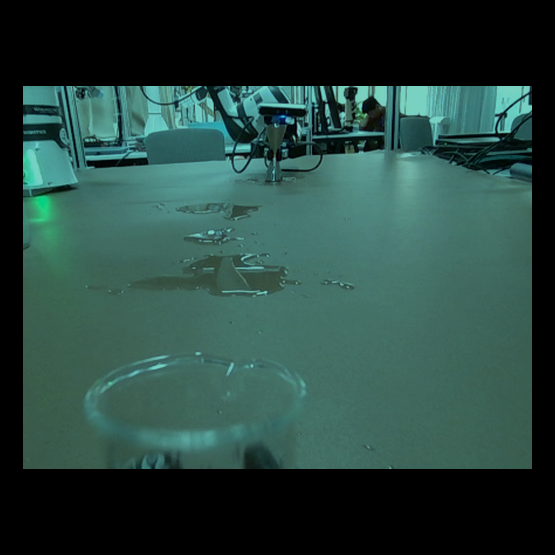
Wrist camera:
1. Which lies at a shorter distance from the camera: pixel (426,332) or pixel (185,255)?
Pixel (426,332).
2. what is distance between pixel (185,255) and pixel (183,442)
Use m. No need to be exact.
Approximately 0.35 m.
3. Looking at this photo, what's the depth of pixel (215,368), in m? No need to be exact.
Approximately 0.23 m.
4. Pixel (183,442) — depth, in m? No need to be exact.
Approximately 0.14 m.
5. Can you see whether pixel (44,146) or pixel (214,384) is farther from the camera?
Pixel (44,146).
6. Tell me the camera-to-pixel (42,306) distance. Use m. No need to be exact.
Approximately 0.35 m.
